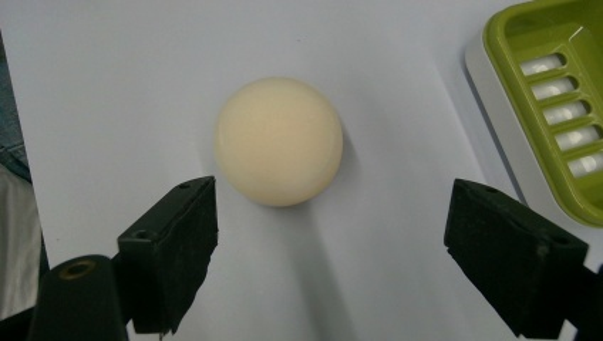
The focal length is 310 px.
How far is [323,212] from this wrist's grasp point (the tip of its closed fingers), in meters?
0.07

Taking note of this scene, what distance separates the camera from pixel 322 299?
0.549ft

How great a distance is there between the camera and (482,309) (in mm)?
170

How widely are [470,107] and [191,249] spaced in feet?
0.63

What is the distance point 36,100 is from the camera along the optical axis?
0.18 meters

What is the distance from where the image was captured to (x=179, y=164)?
180mm

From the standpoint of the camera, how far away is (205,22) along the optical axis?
20.2cm

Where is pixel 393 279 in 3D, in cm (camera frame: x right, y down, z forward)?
(5.1, 6.1, 17.1)

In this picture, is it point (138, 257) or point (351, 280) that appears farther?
point (351, 280)

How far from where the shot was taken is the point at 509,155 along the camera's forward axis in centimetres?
18.0

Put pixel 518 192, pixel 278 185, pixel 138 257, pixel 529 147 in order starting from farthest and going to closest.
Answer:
1. pixel 518 192
2. pixel 529 147
3. pixel 278 185
4. pixel 138 257

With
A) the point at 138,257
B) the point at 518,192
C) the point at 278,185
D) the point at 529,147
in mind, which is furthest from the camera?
the point at 518,192

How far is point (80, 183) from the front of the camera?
0.17 m

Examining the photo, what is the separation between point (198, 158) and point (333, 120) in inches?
3.27

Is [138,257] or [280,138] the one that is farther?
[280,138]

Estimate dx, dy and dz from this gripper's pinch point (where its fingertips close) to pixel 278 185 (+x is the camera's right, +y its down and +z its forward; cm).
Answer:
(-1.9, 0.1, 3.1)

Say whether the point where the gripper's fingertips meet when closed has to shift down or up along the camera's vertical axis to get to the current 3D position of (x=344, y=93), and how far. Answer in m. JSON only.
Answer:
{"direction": "up", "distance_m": 0.055}

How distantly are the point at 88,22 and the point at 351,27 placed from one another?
171 mm

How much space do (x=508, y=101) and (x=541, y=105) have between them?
4.4cm

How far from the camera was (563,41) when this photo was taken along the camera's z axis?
200mm

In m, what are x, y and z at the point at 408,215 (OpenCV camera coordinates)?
(0.063, 0.026, 0.180)

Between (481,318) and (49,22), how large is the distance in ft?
1.04

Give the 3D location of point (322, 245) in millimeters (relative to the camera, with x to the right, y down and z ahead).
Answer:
(12, 42, 174)

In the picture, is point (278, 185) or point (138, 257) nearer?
point (138, 257)

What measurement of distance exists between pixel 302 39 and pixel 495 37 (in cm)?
11.2

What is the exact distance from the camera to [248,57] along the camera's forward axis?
0.648 ft

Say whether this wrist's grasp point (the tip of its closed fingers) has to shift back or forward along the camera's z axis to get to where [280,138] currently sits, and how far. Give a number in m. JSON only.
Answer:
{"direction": "forward", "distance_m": 0.035}
